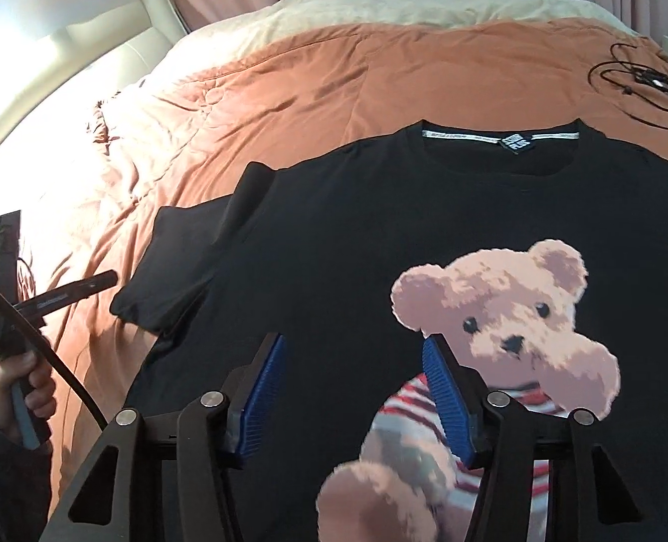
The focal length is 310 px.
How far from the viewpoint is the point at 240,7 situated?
3.078 feet

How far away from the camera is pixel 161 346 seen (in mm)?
281

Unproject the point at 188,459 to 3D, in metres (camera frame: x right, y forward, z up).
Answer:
(-0.033, 0.057, -0.042)

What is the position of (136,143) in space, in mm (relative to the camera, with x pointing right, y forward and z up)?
(-524, 667, 325)

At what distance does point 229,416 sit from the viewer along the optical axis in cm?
7.5

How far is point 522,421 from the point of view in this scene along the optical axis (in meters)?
0.066

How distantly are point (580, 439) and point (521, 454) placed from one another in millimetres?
20

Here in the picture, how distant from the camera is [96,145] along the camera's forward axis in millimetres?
680

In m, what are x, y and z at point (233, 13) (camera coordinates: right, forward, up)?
(-0.453, 0.966, 1.077)

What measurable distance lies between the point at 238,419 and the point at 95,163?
3.022ft

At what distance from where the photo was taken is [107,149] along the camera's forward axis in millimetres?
663

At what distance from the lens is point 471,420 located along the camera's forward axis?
71 millimetres

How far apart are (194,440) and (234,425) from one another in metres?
0.012

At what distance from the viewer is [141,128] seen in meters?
0.689
